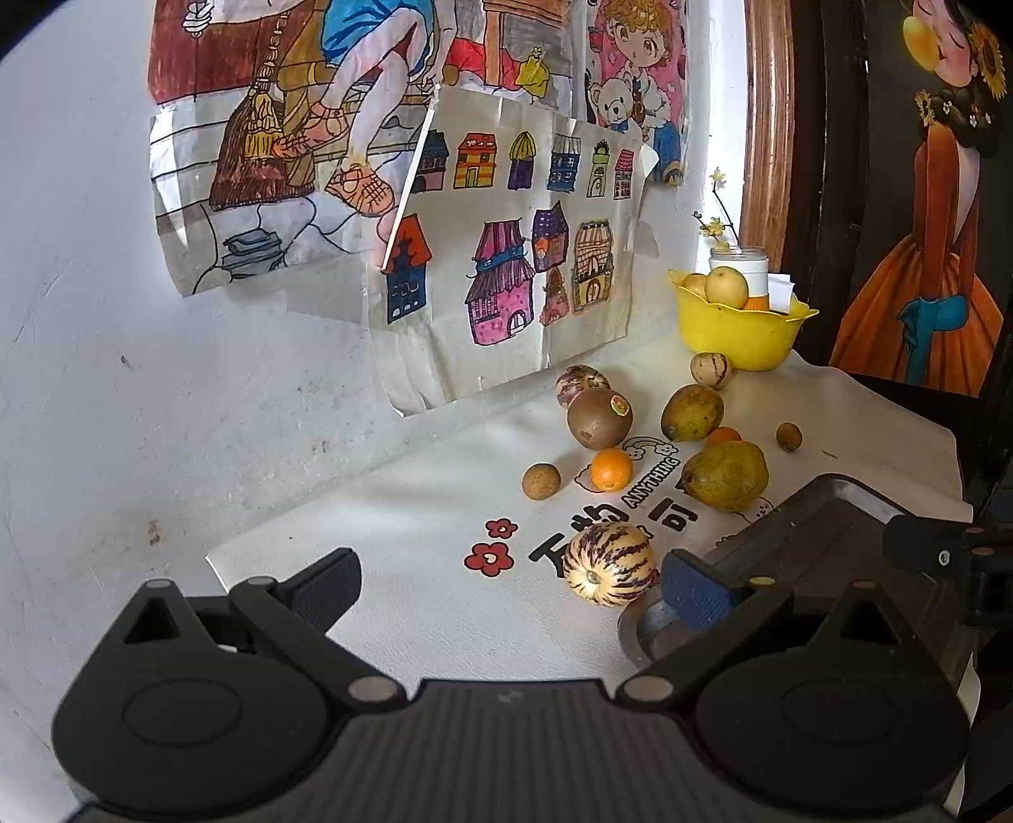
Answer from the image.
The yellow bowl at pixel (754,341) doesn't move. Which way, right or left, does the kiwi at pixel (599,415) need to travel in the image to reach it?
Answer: right
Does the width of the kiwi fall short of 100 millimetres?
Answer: Yes.
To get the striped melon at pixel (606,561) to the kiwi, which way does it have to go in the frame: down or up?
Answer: up
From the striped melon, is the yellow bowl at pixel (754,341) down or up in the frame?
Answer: up
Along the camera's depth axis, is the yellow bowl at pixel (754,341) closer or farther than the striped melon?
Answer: farther
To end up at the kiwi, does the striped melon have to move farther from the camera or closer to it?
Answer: farther
